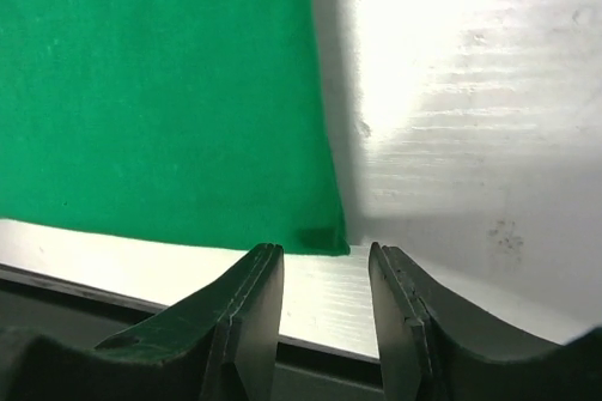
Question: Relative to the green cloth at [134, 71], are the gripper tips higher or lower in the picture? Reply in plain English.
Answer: The gripper tips are lower in the picture.

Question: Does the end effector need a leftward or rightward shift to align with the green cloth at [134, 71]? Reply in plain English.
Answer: The lateral correction needed for the green cloth is to the left.

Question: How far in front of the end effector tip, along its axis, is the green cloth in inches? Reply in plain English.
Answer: The green cloth lies ahead of the gripper tips, along the gripper axis, by 2.2 inches.

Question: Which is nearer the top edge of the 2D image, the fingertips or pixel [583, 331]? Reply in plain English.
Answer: The fingertips are closer to the top edge than pixel [583, 331].

